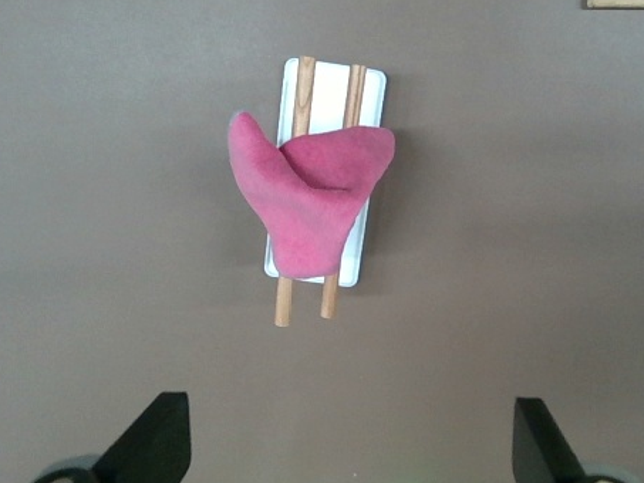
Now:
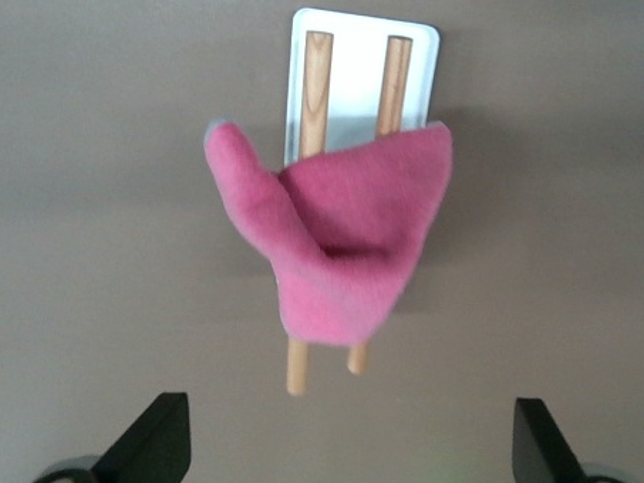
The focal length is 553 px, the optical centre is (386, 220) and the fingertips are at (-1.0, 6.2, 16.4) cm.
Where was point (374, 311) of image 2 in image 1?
[342, 225]
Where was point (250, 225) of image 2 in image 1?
[260, 173]
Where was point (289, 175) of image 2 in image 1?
[284, 148]
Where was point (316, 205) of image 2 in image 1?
[302, 165]
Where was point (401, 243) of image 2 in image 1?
[359, 184]
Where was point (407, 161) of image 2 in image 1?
[363, 140]
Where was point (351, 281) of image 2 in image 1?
[327, 202]
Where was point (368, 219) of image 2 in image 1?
[337, 173]
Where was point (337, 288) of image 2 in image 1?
[317, 207]
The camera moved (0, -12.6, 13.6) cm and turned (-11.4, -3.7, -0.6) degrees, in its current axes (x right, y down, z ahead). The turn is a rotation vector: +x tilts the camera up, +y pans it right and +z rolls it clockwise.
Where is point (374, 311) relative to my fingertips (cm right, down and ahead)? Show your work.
Same point in image 1: (342, 225)
Lens distortion: small
With the camera's turn undone = (342, 225) rotated by (11.4, 3.7, 0.6) degrees = (378, 114)
Parallax in y = 114 - 311 = -197 px
Pixels from centre = 114 - 220 = -106 px
Depth = (focal length · move down - pixels from centre · move ahead) / parallax = (553 · (-12.6) - (-106) · 13.6) / (-197) = (-6967.8 - (-1441.6)) / (-197) = -5526.2 / (-197) = 28.1 cm
Right of the camera = (x - centre x) · depth / focal length = (374 - 386) · 28.1 / 553 = -0.6 cm
Down from the camera = (y - centre y) · depth / focal length = (311 - 220) · 28.1 / 553 = 4.6 cm
From the fingertips = (right, down, depth) - fingertips = (-0.6, 4.6, 28.1) - (-1.0, 6.2, 16.4) = (0.4, -1.6, 11.7) cm
Between the fingers? no
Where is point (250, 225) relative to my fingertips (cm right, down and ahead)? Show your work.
Same point in image 1: (260, 173)
Lens distortion: small
With the camera's turn undone = (260, 173) rotated by (11.4, 3.7, 0.6) degrees = (294, 59)
Parallax in y = 59 - 225 = -166 px
Pixels from centre = 59 - 220 = -161 px
Depth = (focal length · move down - pixels from centre · move ahead) / parallax = (553 · (-12.6) - (-161) · 13.6) / (-166) = (-6967.8 - (-2189.6)) / (-166) = -4778.2 / (-166) = 28.8 cm
Right of the camera = (x - centre x) · depth / focal length = (250 - 386) · 28.8 / 553 = -7.1 cm
Down from the camera = (y - centre y) · depth / focal length = (225 - 220) · 28.8 / 553 = 0.3 cm
From the fingertips = (right, down, depth) - fingertips = (-7.1, 0.3, 28.8) - (-1.0, 6.2, 16.4) = (-6.1, -5.9, 12.4) cm
Between the fingers? no
